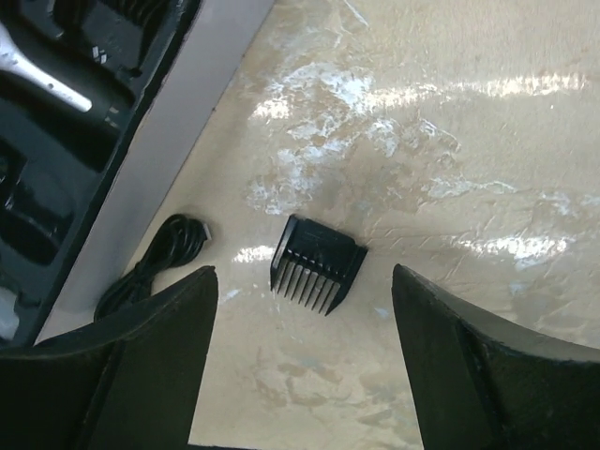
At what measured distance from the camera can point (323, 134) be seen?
0.688ft

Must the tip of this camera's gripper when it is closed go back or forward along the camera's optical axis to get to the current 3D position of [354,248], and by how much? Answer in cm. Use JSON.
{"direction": "forward", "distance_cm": 6.3}

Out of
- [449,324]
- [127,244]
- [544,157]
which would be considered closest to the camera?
[449,324]

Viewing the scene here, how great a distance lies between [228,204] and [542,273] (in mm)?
186

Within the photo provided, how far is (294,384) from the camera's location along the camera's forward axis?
249mm

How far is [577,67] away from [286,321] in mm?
211

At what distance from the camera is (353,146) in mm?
208

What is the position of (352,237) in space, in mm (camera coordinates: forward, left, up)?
(212, -26, -4)

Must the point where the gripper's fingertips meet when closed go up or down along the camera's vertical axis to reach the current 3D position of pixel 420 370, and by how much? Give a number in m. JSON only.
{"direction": "down", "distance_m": 0.025}

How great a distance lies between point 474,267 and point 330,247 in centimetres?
8.3

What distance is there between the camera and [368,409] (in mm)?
242

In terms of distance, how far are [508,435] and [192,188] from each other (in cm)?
20.8

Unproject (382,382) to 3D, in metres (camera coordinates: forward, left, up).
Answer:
(0.236, -0.048, -0.098)

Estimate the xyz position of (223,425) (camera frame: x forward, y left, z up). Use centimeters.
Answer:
(26.8, 6.2, -14.2)

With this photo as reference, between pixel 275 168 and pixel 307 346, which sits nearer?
pixel 275 168

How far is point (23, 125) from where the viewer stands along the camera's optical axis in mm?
188

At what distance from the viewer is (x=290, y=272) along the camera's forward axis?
0.226 metres

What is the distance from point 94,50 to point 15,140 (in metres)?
0.065

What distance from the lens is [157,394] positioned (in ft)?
0.299

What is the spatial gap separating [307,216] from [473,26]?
0.433ft

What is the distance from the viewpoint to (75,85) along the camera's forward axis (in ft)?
0.604

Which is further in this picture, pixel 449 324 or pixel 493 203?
pixel 493 203

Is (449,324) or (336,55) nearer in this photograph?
(449,324)

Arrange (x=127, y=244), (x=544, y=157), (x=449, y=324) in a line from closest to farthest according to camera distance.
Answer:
(x=449, y=324) → (x=544, y=157) → (x=127, y=244)

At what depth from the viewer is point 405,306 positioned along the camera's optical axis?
130mm

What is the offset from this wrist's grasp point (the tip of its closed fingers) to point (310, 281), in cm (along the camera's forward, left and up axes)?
(7.4, -0.3, -1.3)

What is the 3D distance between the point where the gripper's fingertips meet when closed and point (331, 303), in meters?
0.083
